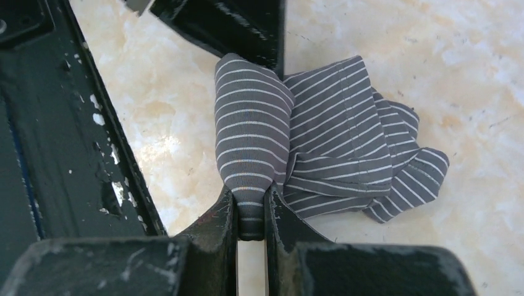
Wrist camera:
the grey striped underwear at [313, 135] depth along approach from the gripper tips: 3.4 cm
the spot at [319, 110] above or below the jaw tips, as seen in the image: above
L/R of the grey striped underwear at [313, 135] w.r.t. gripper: right
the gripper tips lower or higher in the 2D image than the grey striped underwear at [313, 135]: lower
